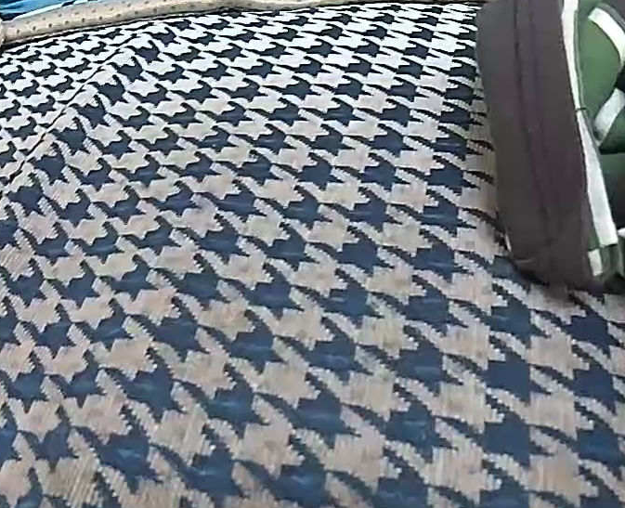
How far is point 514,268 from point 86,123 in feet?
0.709

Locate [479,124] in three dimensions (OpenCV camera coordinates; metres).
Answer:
(0.067, -0.056, 0.282)

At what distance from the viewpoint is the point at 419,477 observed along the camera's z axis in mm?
161

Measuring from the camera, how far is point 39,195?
0.281 meters

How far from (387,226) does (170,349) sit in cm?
8.5

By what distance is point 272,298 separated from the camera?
0.218 m

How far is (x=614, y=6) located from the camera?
0.219 metres

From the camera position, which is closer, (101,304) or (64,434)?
(64,434)

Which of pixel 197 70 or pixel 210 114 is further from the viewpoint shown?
pixel 197 70

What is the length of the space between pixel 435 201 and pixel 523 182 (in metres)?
0.046

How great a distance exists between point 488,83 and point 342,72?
0.399 ft

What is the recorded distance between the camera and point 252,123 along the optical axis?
0.304 meters

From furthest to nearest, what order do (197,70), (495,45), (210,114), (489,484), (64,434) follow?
1. (197,70)
2. (210,114)
3. (495,45)
4. (64,434)
5. (489,484)

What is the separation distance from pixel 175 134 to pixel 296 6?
0.536ft

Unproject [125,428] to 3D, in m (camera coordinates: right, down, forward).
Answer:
(-0.052, 0.045, 0.182)

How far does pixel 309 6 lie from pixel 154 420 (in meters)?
0.317

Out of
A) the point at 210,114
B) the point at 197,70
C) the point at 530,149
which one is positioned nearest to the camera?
the point at 530,149

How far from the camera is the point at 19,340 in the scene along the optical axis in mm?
223

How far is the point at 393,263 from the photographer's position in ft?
0.736

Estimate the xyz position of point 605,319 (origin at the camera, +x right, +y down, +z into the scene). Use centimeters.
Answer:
(8.9, 1.8, 19.8)

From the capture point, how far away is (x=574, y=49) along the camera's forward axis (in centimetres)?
21.1

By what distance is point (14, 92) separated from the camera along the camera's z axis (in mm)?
384

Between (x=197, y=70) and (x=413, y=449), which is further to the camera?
(x=197, y=70)
